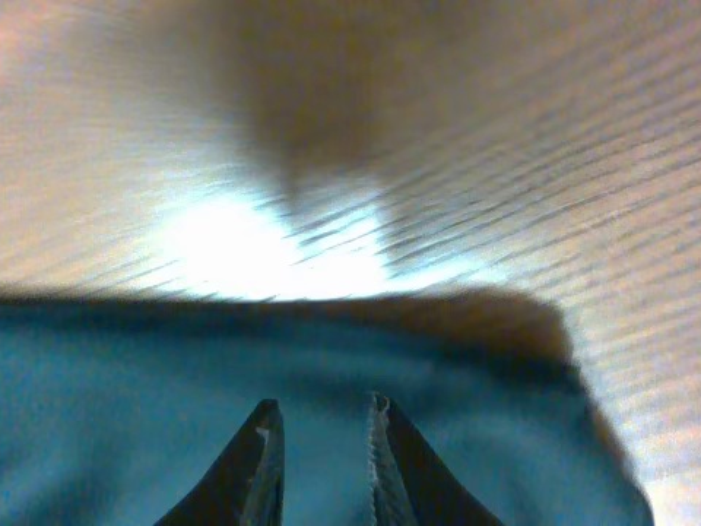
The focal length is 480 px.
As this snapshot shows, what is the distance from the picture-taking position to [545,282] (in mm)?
118

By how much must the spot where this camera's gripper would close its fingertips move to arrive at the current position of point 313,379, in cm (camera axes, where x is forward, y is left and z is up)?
(3.7, 0.5, 0.2)

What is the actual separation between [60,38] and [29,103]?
1.6 centimetres

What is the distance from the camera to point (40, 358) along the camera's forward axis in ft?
0.43

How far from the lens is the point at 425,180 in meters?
0.11

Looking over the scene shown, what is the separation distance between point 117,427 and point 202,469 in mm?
30

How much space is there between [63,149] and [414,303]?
0.09 m

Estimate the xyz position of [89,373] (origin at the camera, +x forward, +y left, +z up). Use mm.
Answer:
(133, 76, -32)

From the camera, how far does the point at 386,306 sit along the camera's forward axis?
121 millimetres

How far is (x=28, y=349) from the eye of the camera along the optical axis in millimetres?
129

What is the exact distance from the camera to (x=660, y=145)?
0.10 m

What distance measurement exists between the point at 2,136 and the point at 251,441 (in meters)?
0.09

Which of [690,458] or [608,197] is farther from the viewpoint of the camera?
[690,458]

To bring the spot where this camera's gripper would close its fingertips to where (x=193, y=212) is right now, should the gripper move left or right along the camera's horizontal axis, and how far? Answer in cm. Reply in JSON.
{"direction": "left", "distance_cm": 3.1}

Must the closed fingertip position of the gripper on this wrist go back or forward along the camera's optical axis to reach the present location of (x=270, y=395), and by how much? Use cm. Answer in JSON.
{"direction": "forward", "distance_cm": 4.0}

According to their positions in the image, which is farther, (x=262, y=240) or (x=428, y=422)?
(x=428, y=422)

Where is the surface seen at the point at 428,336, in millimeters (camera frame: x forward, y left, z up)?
(125, -20, -19)

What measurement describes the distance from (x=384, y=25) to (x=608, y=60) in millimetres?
45

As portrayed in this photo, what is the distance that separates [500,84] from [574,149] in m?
0.02

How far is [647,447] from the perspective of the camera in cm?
14.1

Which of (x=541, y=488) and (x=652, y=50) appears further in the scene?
(x=541, y=488)

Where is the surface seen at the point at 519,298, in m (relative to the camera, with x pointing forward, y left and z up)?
(0.120, -0.042, -0.009)

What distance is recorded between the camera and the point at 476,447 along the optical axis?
0.14 meters

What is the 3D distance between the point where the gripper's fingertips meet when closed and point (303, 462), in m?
0.06

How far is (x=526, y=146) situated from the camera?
103 mm
